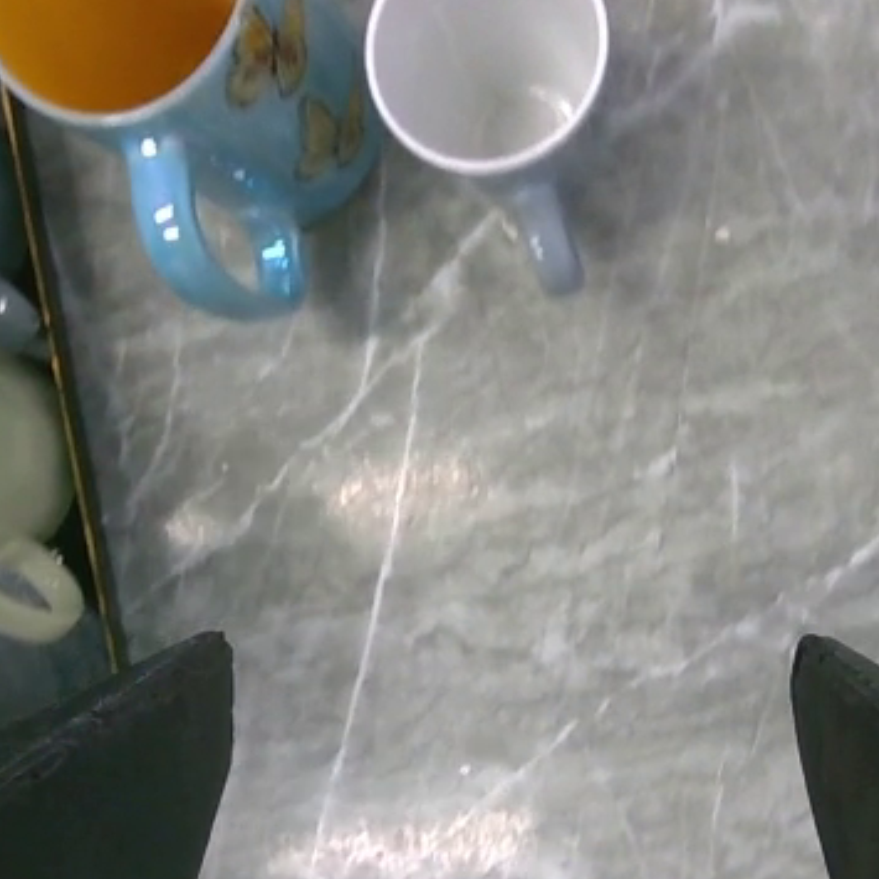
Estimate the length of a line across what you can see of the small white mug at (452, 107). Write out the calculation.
True span ≈ 6.1 cm
Opposite edges: (375, 98), (589, 125)
Span in pixels = √((589 - 375)² + (125 - 98)²) = 216 px
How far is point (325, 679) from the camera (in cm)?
37.7
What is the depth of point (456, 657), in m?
0.37
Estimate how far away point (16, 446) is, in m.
0.35
